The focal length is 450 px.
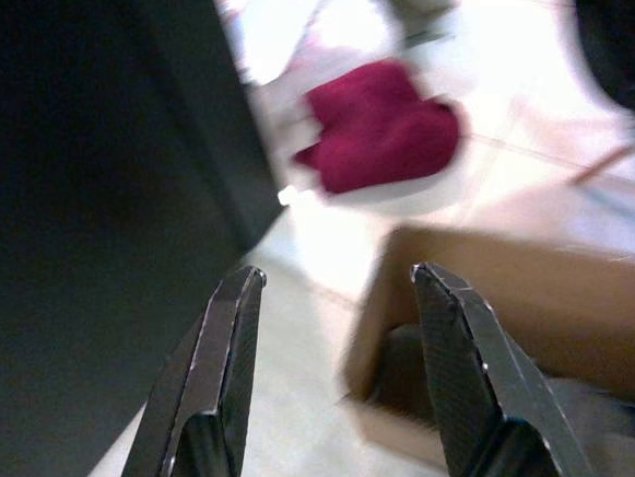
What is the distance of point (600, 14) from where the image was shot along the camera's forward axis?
0.53 meters

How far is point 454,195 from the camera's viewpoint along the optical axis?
3.102ft

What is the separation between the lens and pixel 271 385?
786 millimetres

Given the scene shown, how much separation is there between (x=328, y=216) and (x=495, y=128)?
439 millimetres

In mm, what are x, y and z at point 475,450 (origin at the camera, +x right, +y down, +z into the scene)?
(26, 34, 73)

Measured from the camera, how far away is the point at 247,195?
824mm

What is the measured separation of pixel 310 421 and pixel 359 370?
0.33m

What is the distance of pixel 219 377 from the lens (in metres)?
0.07

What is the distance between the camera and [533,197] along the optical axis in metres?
0.92

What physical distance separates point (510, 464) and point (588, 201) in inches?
38.41

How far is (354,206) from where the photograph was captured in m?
0.96

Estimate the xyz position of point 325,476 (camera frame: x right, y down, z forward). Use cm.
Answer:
(1.2, 37.2, 69.9)

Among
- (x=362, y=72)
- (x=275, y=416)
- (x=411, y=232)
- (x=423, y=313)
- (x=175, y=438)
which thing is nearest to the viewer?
(x=175, y=438)

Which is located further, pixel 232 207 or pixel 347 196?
pixel 347 196

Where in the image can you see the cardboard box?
(524,301)

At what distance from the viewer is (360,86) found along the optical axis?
2.924ft

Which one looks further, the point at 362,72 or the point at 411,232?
the point at 362,72

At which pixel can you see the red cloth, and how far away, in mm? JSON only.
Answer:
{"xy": [380, 130], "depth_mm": 891}

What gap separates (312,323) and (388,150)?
374mm
